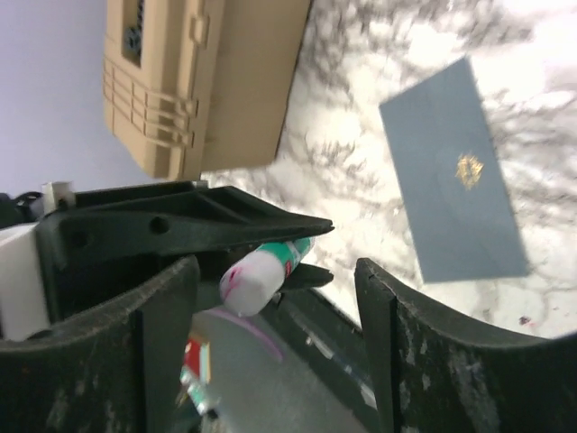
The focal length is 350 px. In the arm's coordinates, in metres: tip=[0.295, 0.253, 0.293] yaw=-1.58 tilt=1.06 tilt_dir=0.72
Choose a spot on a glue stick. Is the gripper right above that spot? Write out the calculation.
Glue stick: pixel (251, 281)
Where the gripper would land: (277, 265)
Gap right in the image ~ 0.003 m
Gap up in the image ~ -0.003 m
Image right, in the arm's axes = (cos(yaw), sin(yaw)) = (cos(-1.58), sin(-1.58)) = (-0.009, -1.000)
Image up, in the arm's axes = (-sin(yaw), cos(yaw)) = (1.000, -0.009)
Move = gap right * image right + gap up * image up = 0.003 * (-0.009, -1.000) + (-0.003) * (1.000, -0.009) = (-0.003, -0.003) m
New position = tip + move = (0.295, 0.253) + (-0.003, -0.003) = (0.292, 0.250) m
Distance to move = sqrt((-0.003)**2 + (-0.003)**2) = 0.004 m
Lined up (within 0.02 m)? 0.004 < 0.02, so yes
